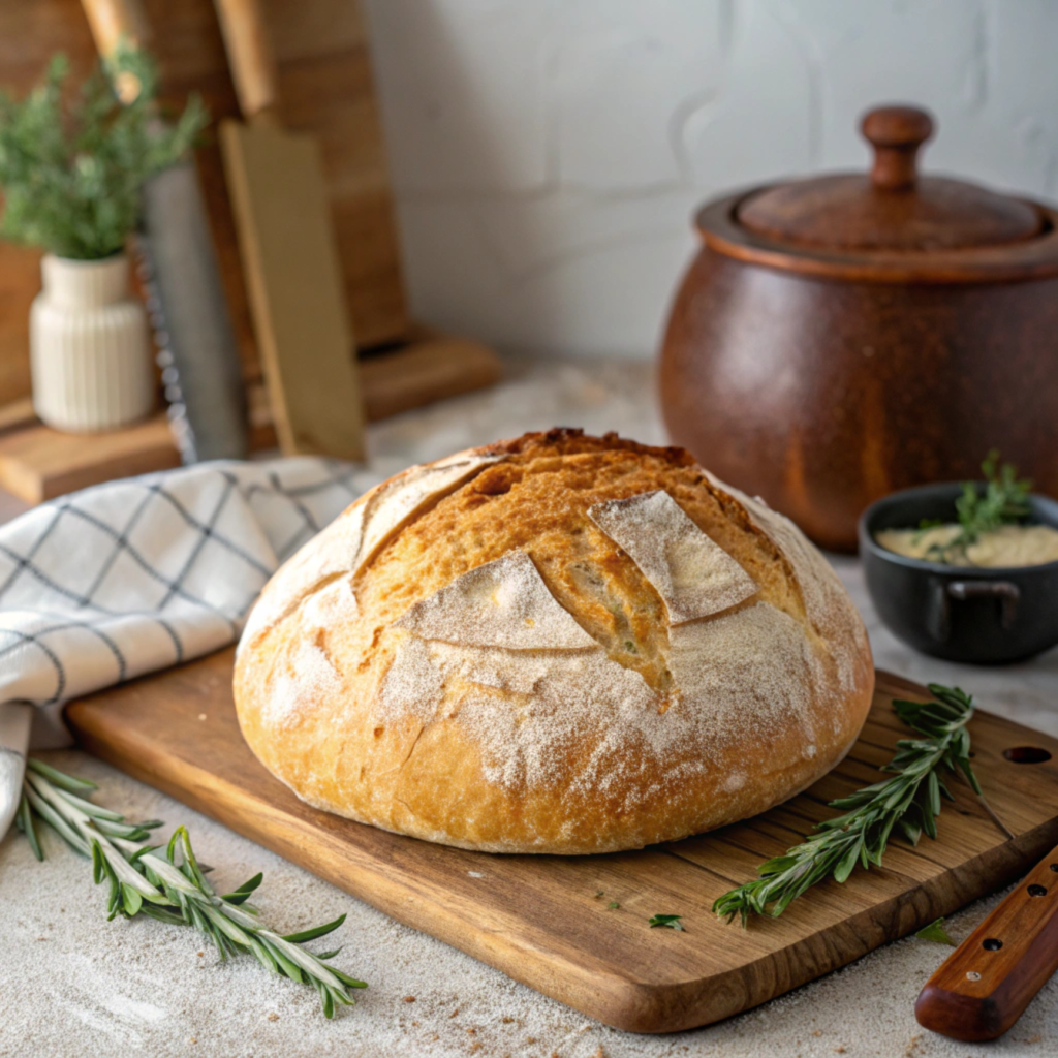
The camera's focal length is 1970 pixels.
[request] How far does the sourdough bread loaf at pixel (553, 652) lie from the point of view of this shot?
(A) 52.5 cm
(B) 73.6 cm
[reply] (B) 73.6 cm
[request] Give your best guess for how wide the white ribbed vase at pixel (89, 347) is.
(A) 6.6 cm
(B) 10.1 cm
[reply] (A) 6.6 cm
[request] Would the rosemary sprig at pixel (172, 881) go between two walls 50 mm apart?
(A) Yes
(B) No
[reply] (A) Yes
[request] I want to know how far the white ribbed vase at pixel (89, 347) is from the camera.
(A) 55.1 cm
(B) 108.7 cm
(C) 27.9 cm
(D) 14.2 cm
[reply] (B) 108.7 cm
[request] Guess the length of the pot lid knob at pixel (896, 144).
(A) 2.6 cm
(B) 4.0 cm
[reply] (B) 4.0 cm
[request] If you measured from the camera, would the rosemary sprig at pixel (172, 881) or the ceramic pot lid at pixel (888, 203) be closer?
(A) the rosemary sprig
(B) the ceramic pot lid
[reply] (A) the rosemary sprig
